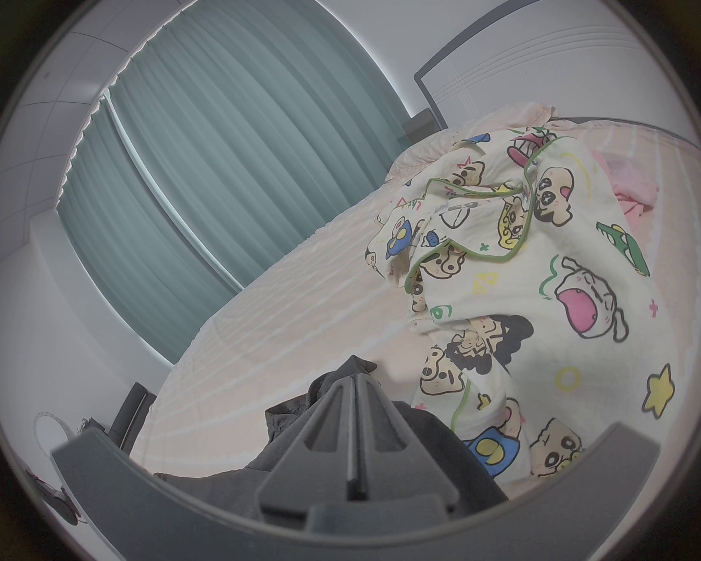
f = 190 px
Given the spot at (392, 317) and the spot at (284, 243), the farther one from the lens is the spot at (284, 243).
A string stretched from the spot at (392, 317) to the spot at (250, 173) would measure 1350 mm.
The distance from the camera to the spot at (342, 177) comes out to 1203 mm.
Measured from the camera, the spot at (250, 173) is 1072 mm away.
